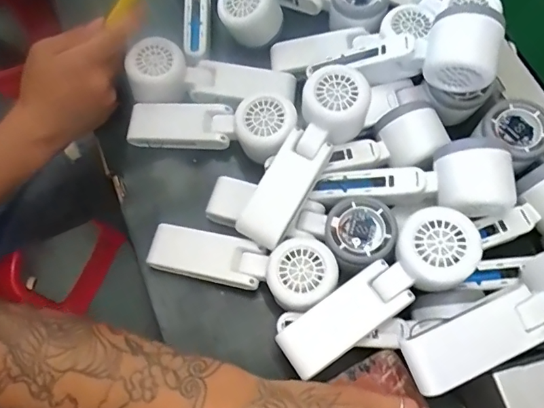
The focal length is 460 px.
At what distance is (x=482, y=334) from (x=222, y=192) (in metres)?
0.239

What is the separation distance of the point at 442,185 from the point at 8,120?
40.0 cm

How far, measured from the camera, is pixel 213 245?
0.397 meters

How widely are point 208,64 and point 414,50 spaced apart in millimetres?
198

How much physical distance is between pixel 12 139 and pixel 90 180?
0.161 m

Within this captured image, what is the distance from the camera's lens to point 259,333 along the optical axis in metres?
0.400

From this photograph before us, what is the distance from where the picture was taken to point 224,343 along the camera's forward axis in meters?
0.405

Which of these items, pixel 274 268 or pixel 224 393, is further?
pixel 274 268

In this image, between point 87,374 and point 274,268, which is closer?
point 87,374

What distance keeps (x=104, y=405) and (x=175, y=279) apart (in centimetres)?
12.7

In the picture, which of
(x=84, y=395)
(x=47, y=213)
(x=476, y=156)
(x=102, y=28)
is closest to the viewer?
(x=84, y=395)

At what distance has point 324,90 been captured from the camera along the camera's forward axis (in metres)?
0.389

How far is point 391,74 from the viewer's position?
43.3 centimetres

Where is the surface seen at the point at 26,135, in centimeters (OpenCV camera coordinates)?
(-24.3, -6.7, 44.4)

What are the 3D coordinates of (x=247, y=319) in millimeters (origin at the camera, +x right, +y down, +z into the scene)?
(-21, 102, 403)

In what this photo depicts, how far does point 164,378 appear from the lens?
315 mm

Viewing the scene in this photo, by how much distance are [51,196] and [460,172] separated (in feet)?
1.615

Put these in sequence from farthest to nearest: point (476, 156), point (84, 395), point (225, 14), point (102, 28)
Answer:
point (225, 14)
point (102, 28)
point (476, 156)
point (84, 395)

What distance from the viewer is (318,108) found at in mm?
392

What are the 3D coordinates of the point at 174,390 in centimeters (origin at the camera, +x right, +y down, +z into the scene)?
(-6.6, 12.6, 30.9)

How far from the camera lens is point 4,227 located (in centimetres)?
59.9

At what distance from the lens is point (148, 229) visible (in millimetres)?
422
